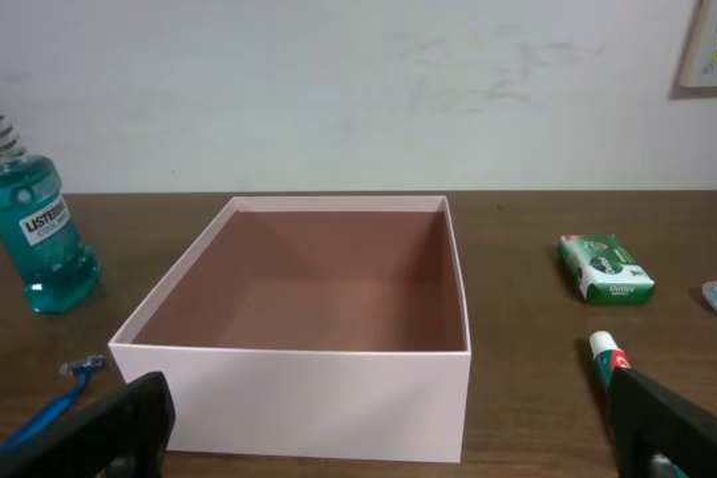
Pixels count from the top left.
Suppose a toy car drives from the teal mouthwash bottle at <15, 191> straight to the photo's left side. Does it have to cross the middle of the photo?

no

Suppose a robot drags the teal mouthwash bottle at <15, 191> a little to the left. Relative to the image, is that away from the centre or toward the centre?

away from the centre

